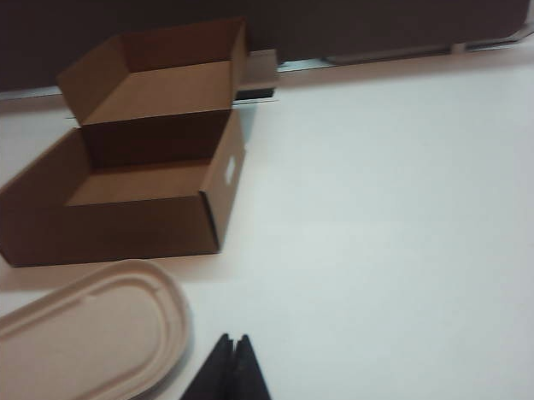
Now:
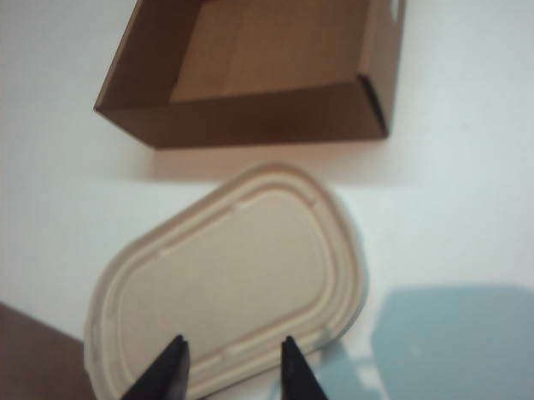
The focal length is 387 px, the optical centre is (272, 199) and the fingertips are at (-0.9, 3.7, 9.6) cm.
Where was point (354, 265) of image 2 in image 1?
[183, 331]
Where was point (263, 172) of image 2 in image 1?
[116, 272]
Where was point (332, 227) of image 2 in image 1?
[170, 304]
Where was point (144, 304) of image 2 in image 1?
out of view
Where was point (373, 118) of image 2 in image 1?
[208, 227]
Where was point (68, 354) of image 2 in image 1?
out of view
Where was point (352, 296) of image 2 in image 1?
[177, 354]
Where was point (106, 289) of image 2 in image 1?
out of view
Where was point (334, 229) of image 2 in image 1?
[171, 305]
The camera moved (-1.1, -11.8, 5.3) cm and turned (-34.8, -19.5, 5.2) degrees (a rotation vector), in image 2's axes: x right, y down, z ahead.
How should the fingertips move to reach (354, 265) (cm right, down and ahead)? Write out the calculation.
Same point in image 1: (183, 331)
Lens distortion: small
Without the rotation = (183, 331) rotated by (34.8, 19.5, -5.2) degrees = (322, 87)
Disparity in y = 87 - 265 = -178 px
Pixels from centre = 87 - 199 = -112 px
Depth = (focal length * move down - pixels from centre * move ahead) / disparity = (387 * (-11.8) - (-112) * 5.3) / (-178) = (-4566.6 - (-593.6)) / (-178) = -3973 / (-178) = 22.3 cm
Right of the camera = (x - centre x) * depth / focal length = (354 - 272) * 22.3 / 387 = 4.7 cm
Down from the camera = (y - centre y) * depth / focal length = (265 - 199) * 22.3 / 387 = 3.8 cm
Offset = (right, down, depth) - fingertips = (4.7, 3.8, 22.3) - (-0.9, 3.7, 9.6) = (5.6, 0.1, 12.7) cm
Between the fingers? no
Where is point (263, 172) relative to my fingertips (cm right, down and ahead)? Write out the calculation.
Same point in image 1: (116, 272)
Lens distortion: small
Without the rotation = (116, 272) rotated by (34.8, 19.5, -5.2) degrees = (250, 36)
Disparity in y = 36 - 172 = -136 px
Pixels from centre = 36 - 199 = -163 px
Depth = (focal length * move down - pixels from centre * move ahead) / disparity = (387 * (-11.8) - (-163) * 5.3) / (-136) = (-4566.6 - (-863.9)) / (-136) = -3702.7 / (-136) = 27.2 cm
Right of the camera = (x - centre x) * depth / focal length = (263 - 272) * 27.2 / 387 = -0.6 cm
Down from the camera = (y - centre y) * depth / focal length = (172 - 199) * 27.2 / 387 = -1.9 cm
Offset = (right, down, depth) - fingertips = (-0.6, -1.9, 27.2) - (-0.9, 3.7, 9.6) = (0.3, -5.6, 17.6) cm
Between the fingers? no
